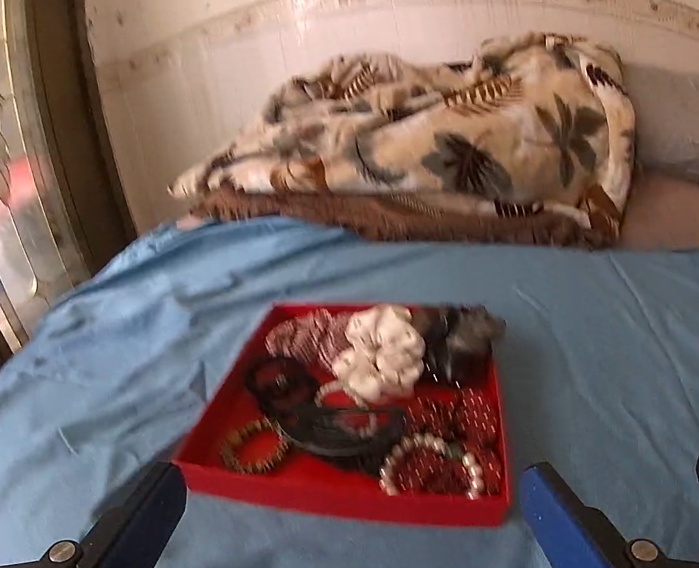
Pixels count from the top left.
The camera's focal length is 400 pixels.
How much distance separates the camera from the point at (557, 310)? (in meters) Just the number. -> 0.439
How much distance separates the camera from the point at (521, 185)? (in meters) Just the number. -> 0.584
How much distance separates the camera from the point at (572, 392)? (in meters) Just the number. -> 0.318
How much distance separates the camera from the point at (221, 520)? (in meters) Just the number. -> 0.235
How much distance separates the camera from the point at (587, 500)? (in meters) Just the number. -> 0.214
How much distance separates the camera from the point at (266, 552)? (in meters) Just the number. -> 0.212
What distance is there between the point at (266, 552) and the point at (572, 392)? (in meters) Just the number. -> 0.297
